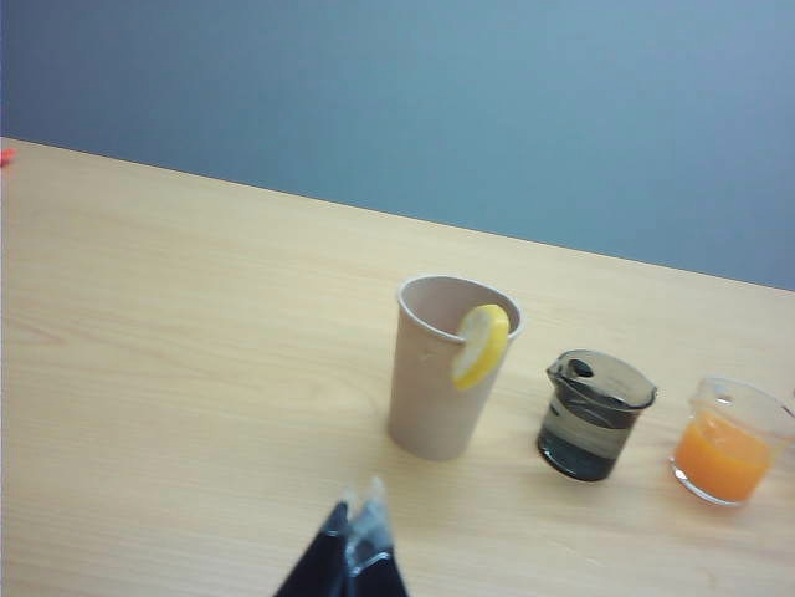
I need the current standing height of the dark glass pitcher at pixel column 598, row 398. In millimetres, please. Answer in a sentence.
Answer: In this pose, the height of the dark glass pitcher at pixel column 598, row 398 is 59 millimeters.
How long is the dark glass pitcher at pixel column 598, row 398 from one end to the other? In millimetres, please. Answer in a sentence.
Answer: The longest side of the dark glass pitcher at pixel column 598, row 398 is approximately 79 millimeters.
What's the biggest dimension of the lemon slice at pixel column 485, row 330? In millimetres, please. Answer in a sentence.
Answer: Based on the photo, the length of the lemon slice at pixel column 485, row 330 is estimated at 41 millimeters.
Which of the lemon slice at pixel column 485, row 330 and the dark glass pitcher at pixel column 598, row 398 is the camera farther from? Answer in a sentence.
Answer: Comparing the dark glass pitcher at pixel column 598, row 398 and the lemon slice at pixel column 485, row 330, the more distant object is the dark glass pitcher.
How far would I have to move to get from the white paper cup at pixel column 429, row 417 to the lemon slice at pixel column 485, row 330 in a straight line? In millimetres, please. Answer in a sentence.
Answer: Between the white paper cup at pixel column 429, row 417 and the lemon slice at pixel column 485, row 330, the distance is 75 millimeters.
